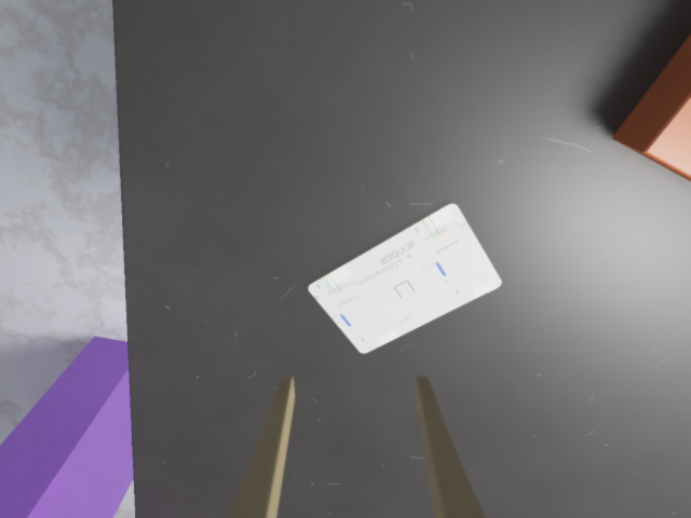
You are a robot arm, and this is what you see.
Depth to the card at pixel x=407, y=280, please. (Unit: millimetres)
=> 220 mm
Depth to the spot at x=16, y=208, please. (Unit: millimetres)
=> 1023 mm
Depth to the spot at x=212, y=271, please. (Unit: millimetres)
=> 221 mm
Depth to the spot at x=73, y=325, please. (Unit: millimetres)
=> 1184 mm
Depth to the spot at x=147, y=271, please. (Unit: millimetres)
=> 222 mm
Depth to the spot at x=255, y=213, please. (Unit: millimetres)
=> 205 mm
